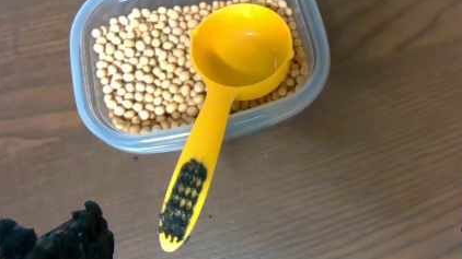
- Does the extended centerline of the gripper come within 40 mm of the yellow scoop?
= Yes.
- Tell me whether the jaws would still fall short of the yellow scoop once pushed 300 mm along their axis.
= No.
